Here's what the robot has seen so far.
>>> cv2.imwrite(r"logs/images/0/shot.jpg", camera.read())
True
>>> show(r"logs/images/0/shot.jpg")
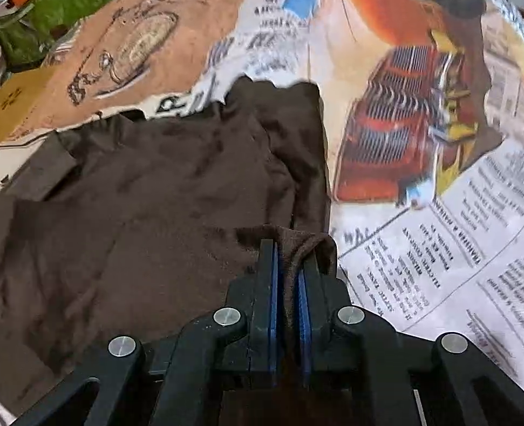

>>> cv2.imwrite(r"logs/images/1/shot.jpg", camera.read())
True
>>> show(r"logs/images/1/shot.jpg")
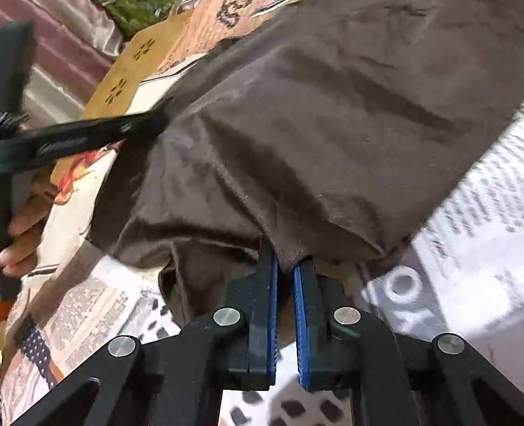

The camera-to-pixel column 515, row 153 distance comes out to 11 cm.
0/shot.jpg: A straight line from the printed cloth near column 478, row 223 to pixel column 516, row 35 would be 35 cm long.
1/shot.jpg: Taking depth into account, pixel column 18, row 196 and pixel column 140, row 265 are 10 cm apart.
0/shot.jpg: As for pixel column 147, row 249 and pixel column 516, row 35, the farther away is pixel column 516, row 35.
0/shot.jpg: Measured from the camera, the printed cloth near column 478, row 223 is 14 cm away.
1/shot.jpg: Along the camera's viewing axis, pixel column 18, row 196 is 19 cm out.
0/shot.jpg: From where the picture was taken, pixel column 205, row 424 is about 5 cm away.
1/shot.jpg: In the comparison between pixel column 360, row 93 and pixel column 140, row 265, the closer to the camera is pixel column 360, row 93.
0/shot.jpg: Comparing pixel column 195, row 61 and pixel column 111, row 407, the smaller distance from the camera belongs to pixel column 111, row 407.
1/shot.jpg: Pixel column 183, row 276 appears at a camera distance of 16 cm.
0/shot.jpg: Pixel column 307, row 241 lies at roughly 12 cm from the camera.
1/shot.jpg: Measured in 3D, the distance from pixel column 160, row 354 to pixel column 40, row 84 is 177 cm.
